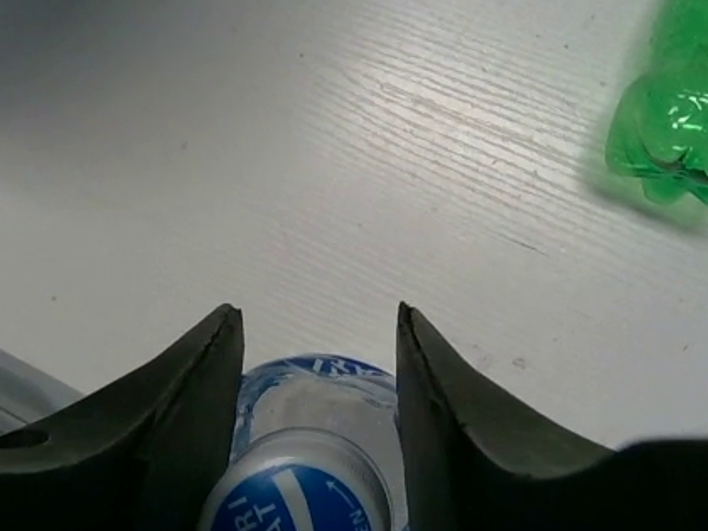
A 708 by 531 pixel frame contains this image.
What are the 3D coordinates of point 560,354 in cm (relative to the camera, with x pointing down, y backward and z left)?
(3.9, -29.4, -9.1)

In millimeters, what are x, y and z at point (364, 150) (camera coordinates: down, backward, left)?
(-54, -309, -5)

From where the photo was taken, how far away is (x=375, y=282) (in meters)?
0.306

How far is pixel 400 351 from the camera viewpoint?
133mm

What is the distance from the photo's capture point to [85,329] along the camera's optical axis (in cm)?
32.5

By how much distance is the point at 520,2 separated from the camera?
30.1 cm

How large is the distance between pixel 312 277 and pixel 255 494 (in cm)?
21.8

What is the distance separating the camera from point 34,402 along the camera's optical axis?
32.8 cm

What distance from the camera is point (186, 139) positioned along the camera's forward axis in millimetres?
321

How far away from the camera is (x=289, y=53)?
0.315m

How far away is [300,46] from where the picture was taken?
1.032 feet

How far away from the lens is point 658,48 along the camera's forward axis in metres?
0.257

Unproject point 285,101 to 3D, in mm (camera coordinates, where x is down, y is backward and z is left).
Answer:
(-78, -315, 33)

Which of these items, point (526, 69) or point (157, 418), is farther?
point (526, 69)

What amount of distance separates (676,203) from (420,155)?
115 mm

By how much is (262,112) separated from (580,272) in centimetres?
16.6

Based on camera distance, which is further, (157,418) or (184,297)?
(184,297)

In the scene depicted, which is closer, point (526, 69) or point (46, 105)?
point (526, 69)

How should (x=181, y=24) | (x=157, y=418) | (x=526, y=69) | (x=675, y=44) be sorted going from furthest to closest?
1. (x=181, y=24)
2. (x=526, y=69)
3. (x=675, y=44)
4. (x=157, y=418)

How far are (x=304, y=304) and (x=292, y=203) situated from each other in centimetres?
4.8

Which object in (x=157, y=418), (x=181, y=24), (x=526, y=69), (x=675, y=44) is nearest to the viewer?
(x=157, y=418)

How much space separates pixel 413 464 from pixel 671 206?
9.03 inches

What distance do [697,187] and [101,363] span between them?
276 mm
